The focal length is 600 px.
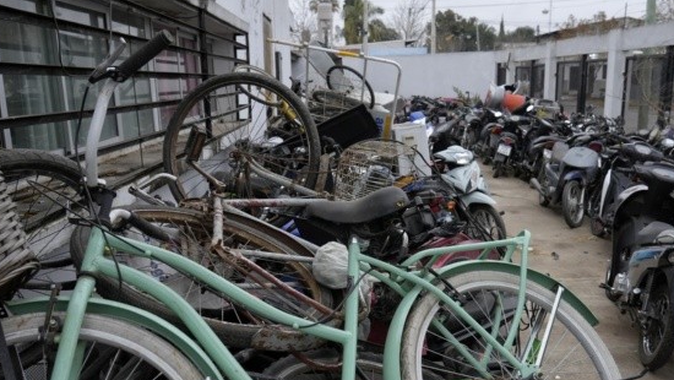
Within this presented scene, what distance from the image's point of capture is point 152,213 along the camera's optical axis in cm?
252

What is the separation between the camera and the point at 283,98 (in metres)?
3.84

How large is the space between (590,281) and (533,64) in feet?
42.0

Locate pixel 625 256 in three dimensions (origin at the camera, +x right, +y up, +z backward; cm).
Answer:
(201, -46, -406)

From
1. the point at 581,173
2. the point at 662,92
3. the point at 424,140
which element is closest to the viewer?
the point at 424,140

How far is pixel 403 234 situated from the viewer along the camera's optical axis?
9.03ft

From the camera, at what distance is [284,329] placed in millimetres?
1973

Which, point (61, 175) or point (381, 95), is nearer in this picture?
point (61, 175)

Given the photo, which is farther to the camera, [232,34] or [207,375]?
[232,34]

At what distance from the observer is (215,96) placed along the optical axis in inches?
181

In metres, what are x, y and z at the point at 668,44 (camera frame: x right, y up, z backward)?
(5.46, 2.39, -9.68)

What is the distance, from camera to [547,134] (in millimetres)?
8415

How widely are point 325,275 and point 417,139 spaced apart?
116 inches

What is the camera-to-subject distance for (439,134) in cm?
713

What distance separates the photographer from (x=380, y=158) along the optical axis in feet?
13.7

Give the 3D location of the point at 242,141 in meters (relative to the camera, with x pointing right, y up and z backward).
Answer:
(-0.69, 0.35, -4.45)

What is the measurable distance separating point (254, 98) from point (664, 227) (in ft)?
8.79

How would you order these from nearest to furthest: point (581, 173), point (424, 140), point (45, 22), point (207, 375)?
1. point (207, 375)
2. point (45, 22)
3. point (424, 140)
4. point (581, 173)

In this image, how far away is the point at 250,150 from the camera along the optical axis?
430 cm

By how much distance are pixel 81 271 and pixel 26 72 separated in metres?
1.41

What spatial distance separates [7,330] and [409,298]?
46.2 inches

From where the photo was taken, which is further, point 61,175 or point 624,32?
point 624,32

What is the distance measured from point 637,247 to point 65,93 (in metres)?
3.59
